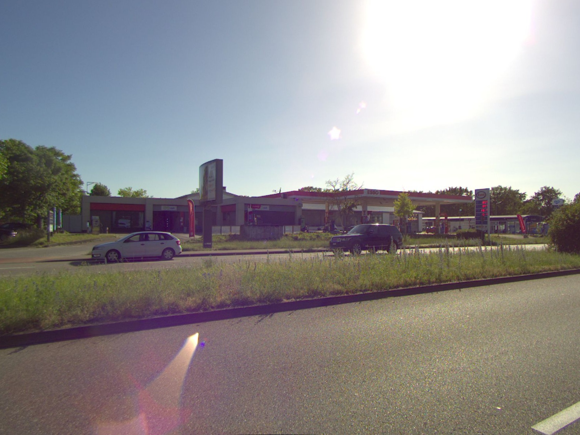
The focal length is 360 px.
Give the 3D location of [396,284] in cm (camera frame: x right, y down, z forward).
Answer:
(223, 135, 752)

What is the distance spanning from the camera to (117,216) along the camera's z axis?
44.3 meters

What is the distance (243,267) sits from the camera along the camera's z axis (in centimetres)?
745

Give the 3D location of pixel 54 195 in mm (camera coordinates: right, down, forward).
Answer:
(-23106, -2028, 34398)

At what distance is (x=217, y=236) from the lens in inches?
1240

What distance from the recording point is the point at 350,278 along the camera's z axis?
7279 millimetres

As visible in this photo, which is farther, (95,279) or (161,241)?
(161,241)

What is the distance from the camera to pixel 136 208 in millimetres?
45463

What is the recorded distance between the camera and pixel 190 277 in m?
6.73

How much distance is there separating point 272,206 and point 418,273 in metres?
39.4

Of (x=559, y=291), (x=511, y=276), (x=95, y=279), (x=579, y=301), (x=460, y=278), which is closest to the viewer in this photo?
(x=95, y=279)

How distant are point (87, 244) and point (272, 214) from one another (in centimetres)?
2638

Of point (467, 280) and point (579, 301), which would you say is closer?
point (579, 301)

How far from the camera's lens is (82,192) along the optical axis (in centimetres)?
4178

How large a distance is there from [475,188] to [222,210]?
33.6 metres

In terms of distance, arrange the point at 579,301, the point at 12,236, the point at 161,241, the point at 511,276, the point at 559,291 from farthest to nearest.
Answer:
the point at 12,236
the point at 161,241
the point at 511,276
the point at 559,291
the point at 579,301

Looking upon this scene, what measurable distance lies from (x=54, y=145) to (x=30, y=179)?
17561 mm

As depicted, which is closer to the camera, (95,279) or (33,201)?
(95,279)

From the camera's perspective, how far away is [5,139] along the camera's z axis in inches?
1565

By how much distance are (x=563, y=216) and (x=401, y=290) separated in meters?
13.2

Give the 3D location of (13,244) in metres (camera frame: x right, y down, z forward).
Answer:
(-17.70, 1.67, 22.27)

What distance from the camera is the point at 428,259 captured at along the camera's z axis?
370 inches

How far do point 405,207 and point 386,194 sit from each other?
14848 mm
